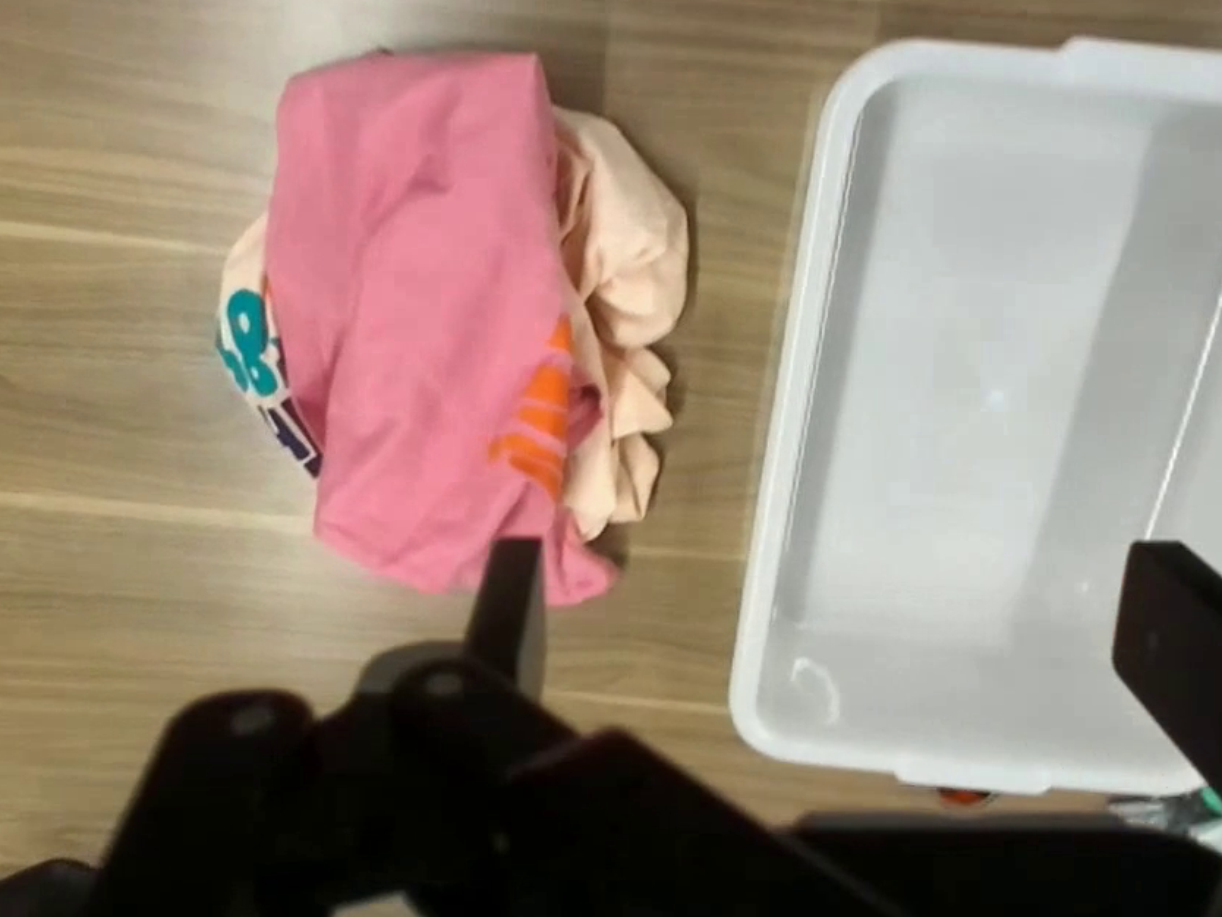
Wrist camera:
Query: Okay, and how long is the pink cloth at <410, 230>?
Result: 26.5 centimetres
